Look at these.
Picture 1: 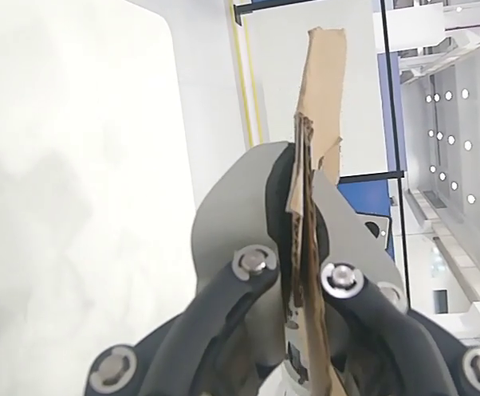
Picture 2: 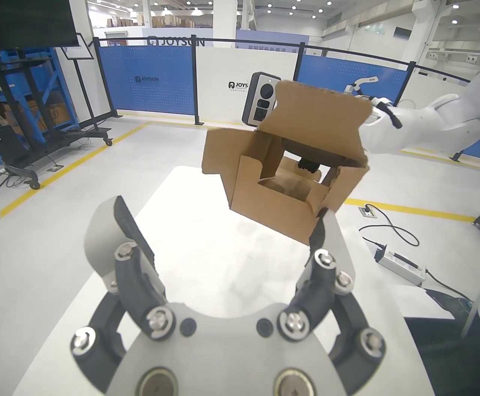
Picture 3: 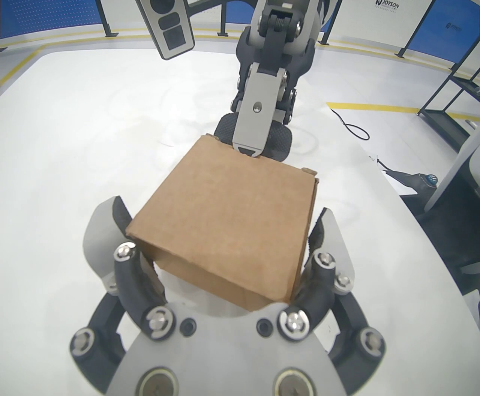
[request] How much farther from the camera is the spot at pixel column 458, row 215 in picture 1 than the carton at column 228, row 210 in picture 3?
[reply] 651.4 cm
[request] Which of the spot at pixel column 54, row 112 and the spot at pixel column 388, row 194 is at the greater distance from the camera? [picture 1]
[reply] the spot at pixel column 388, row 194
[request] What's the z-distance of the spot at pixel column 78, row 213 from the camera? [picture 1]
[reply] 40.6 cm
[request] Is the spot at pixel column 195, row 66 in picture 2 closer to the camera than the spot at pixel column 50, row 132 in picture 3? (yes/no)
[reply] no
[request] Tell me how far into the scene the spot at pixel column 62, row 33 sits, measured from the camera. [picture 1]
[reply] 39.0 cm
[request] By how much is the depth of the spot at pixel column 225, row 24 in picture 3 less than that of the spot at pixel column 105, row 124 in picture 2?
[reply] 64.5 cm
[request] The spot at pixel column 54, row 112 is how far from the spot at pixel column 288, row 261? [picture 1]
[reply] 34.3 cm
